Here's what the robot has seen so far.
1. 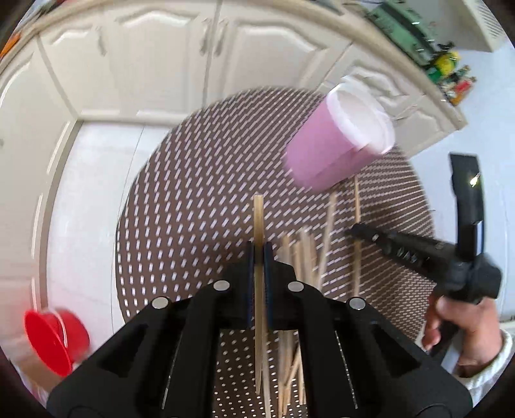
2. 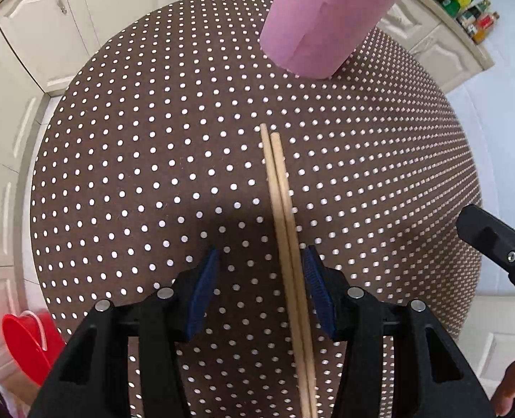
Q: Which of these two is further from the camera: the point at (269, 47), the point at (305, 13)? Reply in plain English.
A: Between the point at (269, 47) and the point at (305, 13), the object deeper in the scene is the point at (269, 47).
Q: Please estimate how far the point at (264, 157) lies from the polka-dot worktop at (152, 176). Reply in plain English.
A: Between the point at (264, 157) and the polka-dot worktop at (152, 176), the distance is 7.1 cm.
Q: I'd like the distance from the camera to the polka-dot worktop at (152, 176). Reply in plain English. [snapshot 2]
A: From the lens, the polka-dot worktop at (152, 176) is about 12.2 cm away.
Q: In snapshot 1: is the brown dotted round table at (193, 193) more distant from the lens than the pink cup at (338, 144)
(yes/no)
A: Yes
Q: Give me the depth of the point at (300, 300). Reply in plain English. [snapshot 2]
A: Along the camera's viewing axis, the point at (300, 300) is 12.9 cm out.
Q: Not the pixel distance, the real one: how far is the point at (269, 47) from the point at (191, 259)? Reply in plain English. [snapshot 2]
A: The direct distance between the point at (269, 47) and the point at (191, 259) works out to 17.1 cm.
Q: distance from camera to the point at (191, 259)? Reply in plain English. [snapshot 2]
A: The range from the camera to the point at (191, 259) is 12.2 cm.
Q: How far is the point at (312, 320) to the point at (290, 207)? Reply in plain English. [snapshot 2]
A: In the real scene, the point at (312, 320) and the point at (290, 207) are separated by 7.8 cm, point to point.
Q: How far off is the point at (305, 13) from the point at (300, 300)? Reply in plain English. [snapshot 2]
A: The distance separating the point at (300, 300) and the point at (305, 13) is roughly 19.1 cm.
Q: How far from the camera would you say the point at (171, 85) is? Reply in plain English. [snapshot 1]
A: The point at (171, 85) has a depth from the camera of 64.0 cm.
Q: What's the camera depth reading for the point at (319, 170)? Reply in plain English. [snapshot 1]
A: From where the picture was taken, the point at (319, 170) is about 20.2 cm away.
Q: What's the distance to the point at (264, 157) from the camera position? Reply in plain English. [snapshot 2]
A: The point at (264, 157) sits 13.9 cm from the camera.
